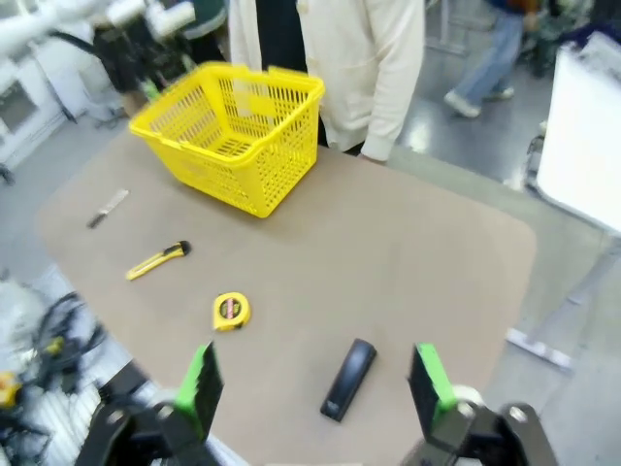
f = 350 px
If you measured from the camera, would the surface at (298, 111) or the surface at (578, 49) be closer?
1. the surface at (298, 111) 2. the surface at (578, 49)
Answer:
1
Camera-to-surface at (62, 200) range?
1. 16 in 2. 8 in 3. 34 in 4. 4 in
Answer:
3
Depth of the surface at (245, 169) from the viewer?
1. 31 in 2. 21 in 3. 9 in 4. 14 in
Answer:
2
What's the depth to the surface at (571, 298)?
1. 58 in 2. 12 in 3. 21 in 4. 35 in
Answer:
4
Is the separation between the surface at (492, 256) and the camera under 10 in?
1. No 2. Yes
Answer:
1
